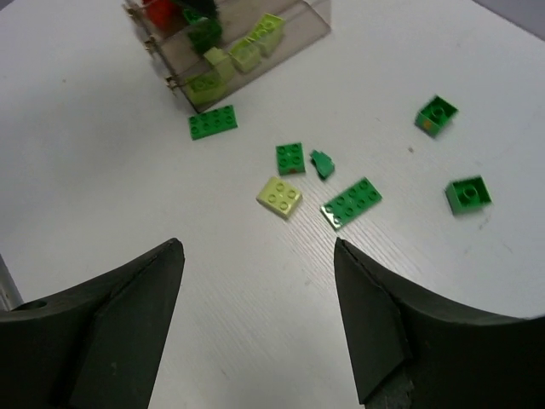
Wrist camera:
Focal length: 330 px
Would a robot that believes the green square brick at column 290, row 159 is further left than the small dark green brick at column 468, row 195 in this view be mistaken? no
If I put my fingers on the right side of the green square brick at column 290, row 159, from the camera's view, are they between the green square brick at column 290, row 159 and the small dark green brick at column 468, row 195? yes
